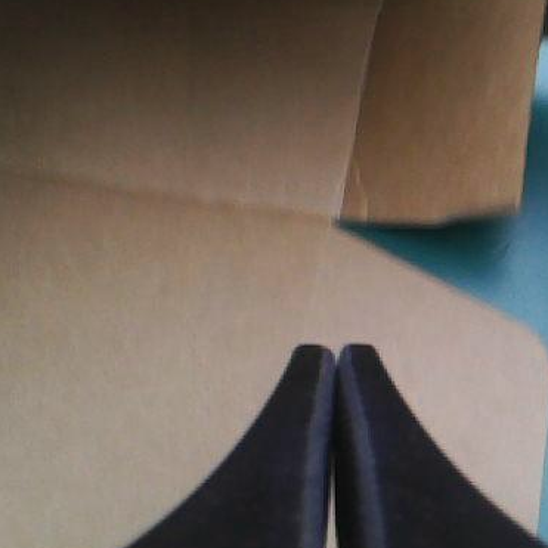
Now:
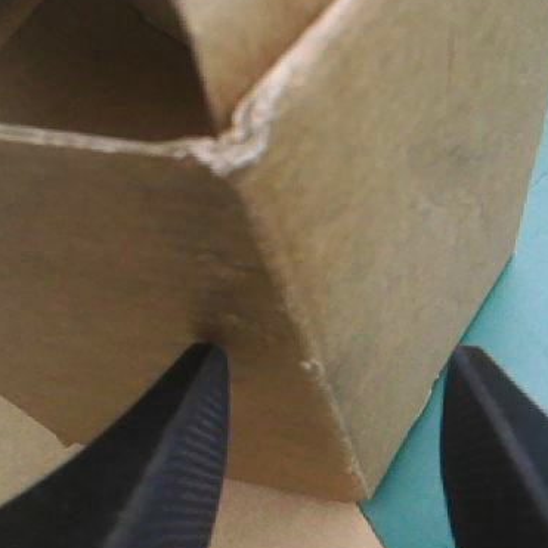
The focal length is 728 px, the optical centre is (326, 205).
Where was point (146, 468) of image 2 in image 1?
on the gripper
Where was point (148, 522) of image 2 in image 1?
on the gripper
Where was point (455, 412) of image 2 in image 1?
on the gripper
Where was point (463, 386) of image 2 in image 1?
on the gripper
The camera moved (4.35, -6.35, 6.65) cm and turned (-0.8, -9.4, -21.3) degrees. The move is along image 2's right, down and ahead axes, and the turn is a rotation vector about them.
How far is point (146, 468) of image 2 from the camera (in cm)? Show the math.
Same point in image 1: it moves with the camera, so can't triangulate
Depth: about 8.1 cm
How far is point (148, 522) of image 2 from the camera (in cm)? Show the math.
Same point in image 1: it moves with the camera, so can't triangulate
Depth: about 7.4 cm
